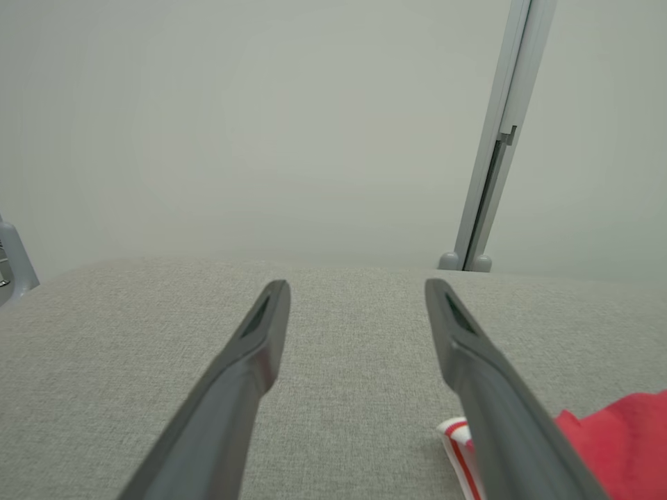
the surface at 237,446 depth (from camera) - 66 mm
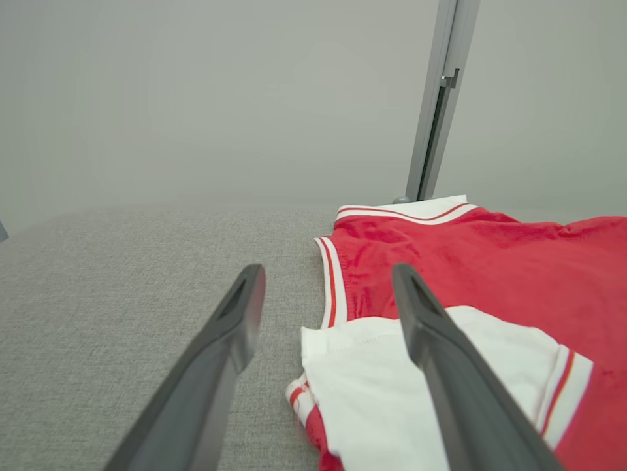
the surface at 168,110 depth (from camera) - 660 mm
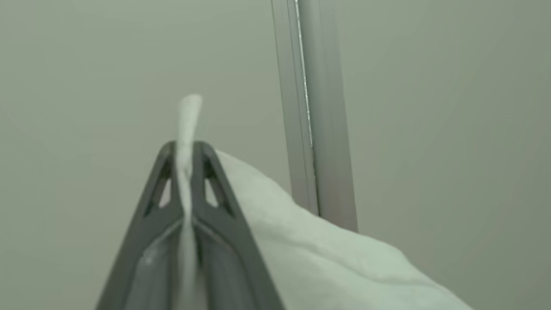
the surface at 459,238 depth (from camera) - 559 mm
